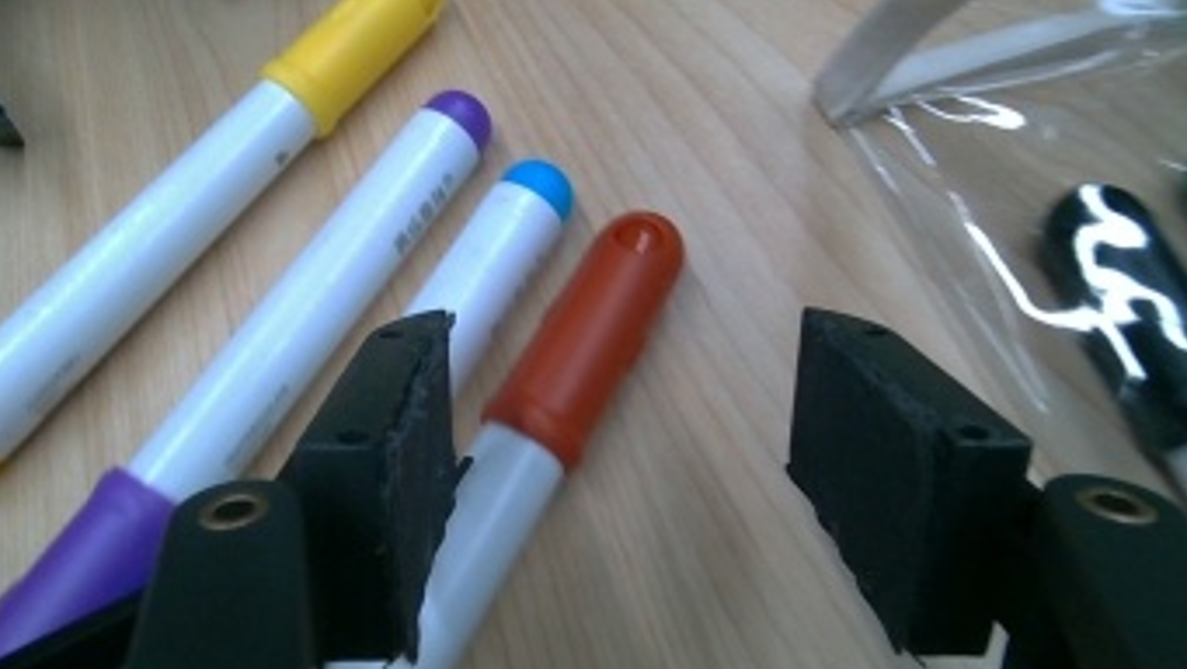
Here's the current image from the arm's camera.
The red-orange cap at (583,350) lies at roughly 119mm from the camera.
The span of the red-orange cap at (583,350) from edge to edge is 16mm.
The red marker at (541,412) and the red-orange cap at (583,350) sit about 12mm from each other.
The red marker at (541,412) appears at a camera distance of 114mm.
